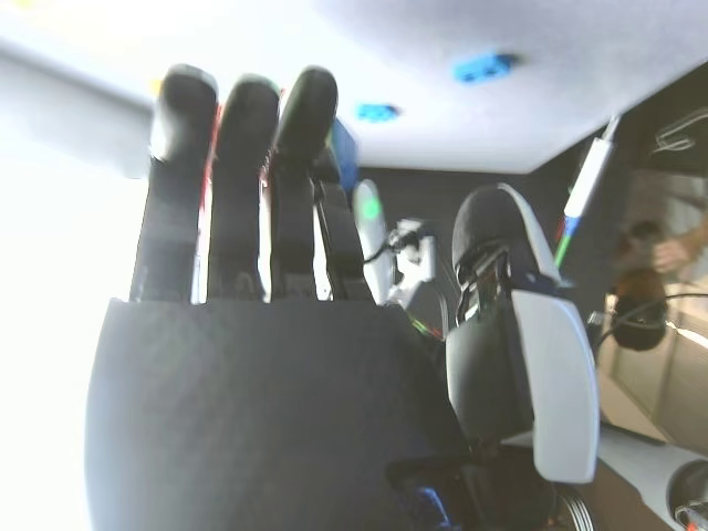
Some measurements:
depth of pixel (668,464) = 45.1 centimeters
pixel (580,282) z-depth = 114.5 centimeters
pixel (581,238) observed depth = 114.1 centimeters
